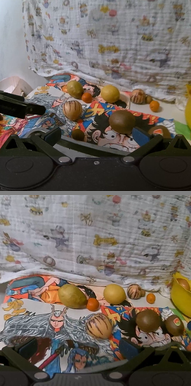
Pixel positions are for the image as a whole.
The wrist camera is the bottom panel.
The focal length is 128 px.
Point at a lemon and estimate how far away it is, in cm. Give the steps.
Position in the image: (114, 294)
Endpoints: (111, 283), (117, 304)
Apparent span = √((117 - 111)² + (304 - 283)²) = 22 px
Physical span ≈ 5.8 cm
Depth = focal length · physical span / apparent span = 128 · 5.8 / 22 = 33.7 cm
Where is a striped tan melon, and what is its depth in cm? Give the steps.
Position in the image: (98, 325)
Endpoints: (92, 336), (107, 316)
Apparent span = √((107 - 92)² + (336 - 316)²) = 25 px
Physical span ≈ 4.7 cm
Depth = focal length · physical span / apparent span = 128 · 4.7 / 25 = 24.1 cm
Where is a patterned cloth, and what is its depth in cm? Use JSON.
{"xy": [77, 231], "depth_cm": 28.8}
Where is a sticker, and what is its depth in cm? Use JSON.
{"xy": [176, 320], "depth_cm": 26.6}
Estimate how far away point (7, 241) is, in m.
0.300
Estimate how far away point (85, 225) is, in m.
0.277
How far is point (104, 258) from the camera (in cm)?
34.5
